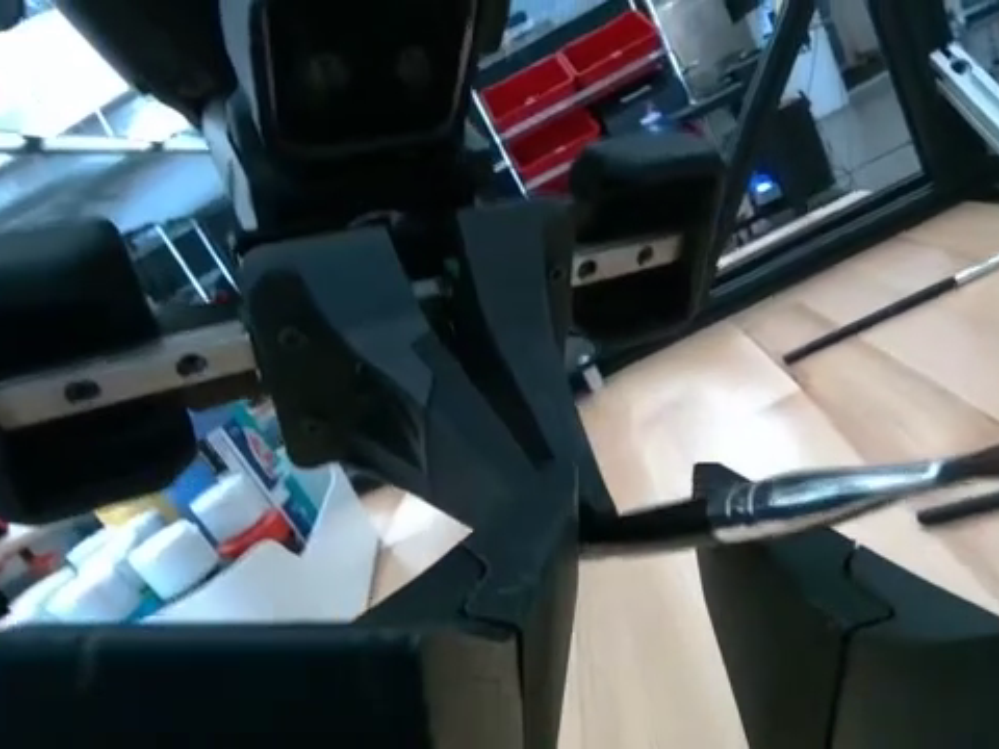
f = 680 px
[request] teleop check: sideways distance from claw to the brush at pixel column 735, row 510?
[reply] 1.0 cm to the right
[request] Is the gripper going to be short of the thin paintbrush at pixel column 977, row 271 even after moving 50 cm in the direction it points? (Y/N)
[reply] N
[request] Identify whether the thin paintbrush at pixel column 977, row 271 is left or right of the gripper in the image.
[reply] right
